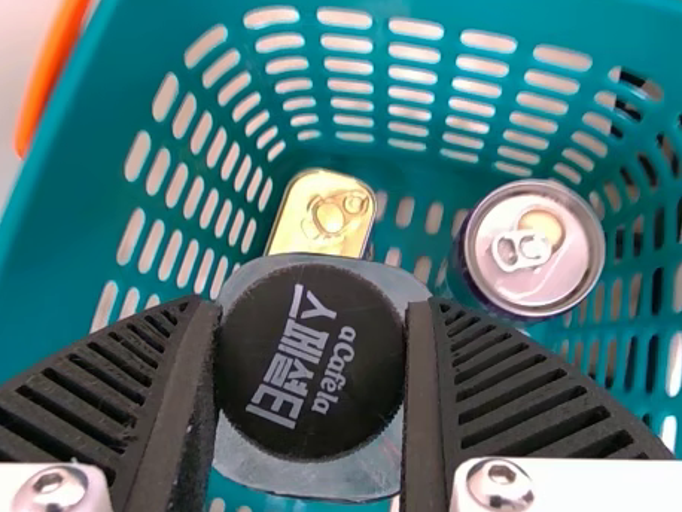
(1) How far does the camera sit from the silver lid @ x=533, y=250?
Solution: 228 mm.
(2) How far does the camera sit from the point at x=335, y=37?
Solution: 290 mm.
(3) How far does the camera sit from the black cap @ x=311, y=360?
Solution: 113 mm.
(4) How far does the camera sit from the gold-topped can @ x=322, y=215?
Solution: 342 mm.
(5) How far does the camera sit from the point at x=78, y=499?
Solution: 65 mm.
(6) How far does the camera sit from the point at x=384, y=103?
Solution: 335 mm.
